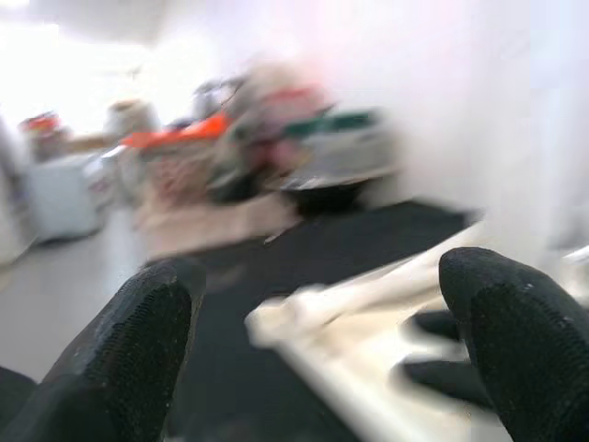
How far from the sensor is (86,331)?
6.7cm

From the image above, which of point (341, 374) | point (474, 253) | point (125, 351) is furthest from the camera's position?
point (341, 374)

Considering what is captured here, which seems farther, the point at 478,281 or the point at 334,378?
the point at 334,378

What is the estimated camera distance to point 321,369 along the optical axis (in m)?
0.418

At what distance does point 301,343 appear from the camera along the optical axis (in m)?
0.462

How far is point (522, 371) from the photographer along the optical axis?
0.228 ft

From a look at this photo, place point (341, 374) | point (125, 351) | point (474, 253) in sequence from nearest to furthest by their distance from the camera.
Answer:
1. point (125, 351)
2. point (474, 253)
3. point (341, 374)

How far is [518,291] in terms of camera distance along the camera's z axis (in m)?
0.073

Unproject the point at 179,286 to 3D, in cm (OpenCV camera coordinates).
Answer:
(-2.7, 1.4, 8.4)

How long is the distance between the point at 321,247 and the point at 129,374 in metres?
0.761

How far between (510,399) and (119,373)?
7.3 cm

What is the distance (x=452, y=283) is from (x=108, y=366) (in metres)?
0.079

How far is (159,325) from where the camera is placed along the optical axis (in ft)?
0.243

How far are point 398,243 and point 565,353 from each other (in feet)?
2.475

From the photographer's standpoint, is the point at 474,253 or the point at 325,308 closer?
the point at 474,253

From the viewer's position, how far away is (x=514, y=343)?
0.233 feet

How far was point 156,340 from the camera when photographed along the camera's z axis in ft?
0.238

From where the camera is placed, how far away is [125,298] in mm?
74

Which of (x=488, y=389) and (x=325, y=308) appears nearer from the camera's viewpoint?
(x=488, y=389)

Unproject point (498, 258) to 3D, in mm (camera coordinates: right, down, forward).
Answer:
(46, 8, 86)

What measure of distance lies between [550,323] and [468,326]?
0.071ft

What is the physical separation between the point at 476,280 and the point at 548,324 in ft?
0.065

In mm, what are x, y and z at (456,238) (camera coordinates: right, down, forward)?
(287, 25, 678)
